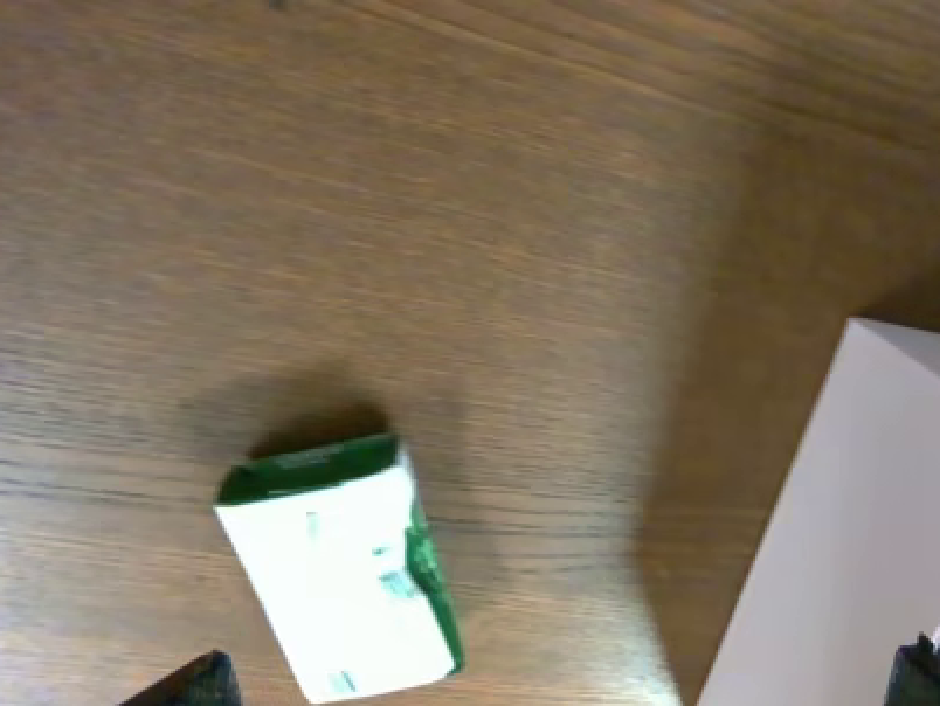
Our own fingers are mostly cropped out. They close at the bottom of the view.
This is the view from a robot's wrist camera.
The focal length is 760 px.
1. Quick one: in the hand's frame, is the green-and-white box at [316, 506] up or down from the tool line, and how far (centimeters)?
Move 5.1 centimetres down.
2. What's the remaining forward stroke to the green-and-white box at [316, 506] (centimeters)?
About 12.3 centimetres along the axis.
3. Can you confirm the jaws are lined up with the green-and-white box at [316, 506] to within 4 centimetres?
Nope
